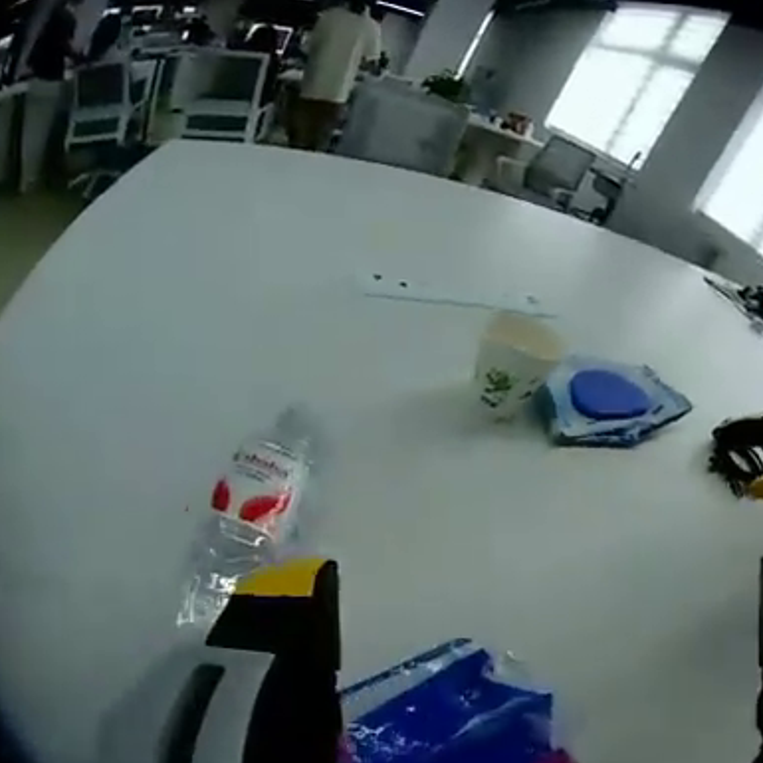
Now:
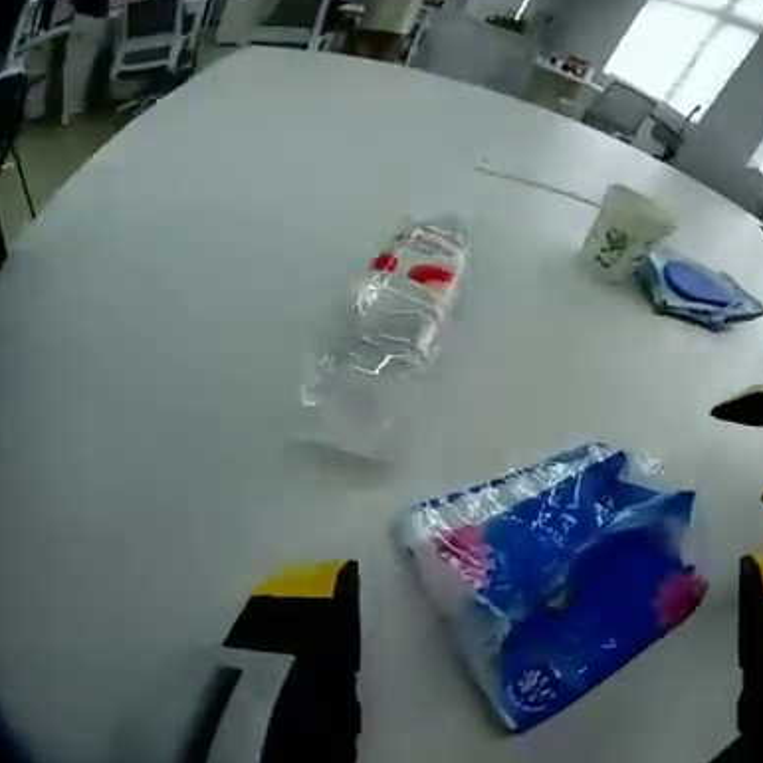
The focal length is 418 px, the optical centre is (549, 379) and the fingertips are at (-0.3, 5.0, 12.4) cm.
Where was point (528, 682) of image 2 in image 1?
out of view
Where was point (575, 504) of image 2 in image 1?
[436, 703]
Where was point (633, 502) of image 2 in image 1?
[491, 704]
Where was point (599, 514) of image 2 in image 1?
[462, 709]
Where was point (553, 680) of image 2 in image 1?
out of view
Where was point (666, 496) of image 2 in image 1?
[522, 699]
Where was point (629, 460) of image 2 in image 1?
[492, 658]
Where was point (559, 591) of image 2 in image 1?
out of view
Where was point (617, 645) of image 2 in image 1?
out of view
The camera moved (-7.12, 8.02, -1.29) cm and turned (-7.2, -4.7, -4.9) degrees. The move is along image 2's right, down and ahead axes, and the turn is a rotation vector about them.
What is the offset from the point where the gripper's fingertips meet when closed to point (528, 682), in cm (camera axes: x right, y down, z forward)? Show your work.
In image 1: out of view, so can't triangulate
Estimated depth ≈ 13.2 cm
Right of the camera ≈ -0.8 cm
Down from the camera ≈ 11.8 cm
Offset = (right, down, depth) - fingertips = (-0.8, 11.8, 13.2) - (-0.3, 5.0, 12.4) = (-0.5, 6.8, 0.8) cm
Is that point where the fingertips would close? no
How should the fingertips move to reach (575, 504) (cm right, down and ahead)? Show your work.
In image 1: (436, 703)
Lens distortion: too large to triangulate
Estimated depth ≈ 20.0 cm
Right of the camera ≈ 1.3 cm
Down from the camera ≈ 6.2 cm
Offset = (right, down, depth) - fingertips = (1.3, 6.2, 20.0) - (-0.3, 5.0, 12.4) = (1.6, 1.2, 7.6) cm
Is that point where the fingertips would close? no
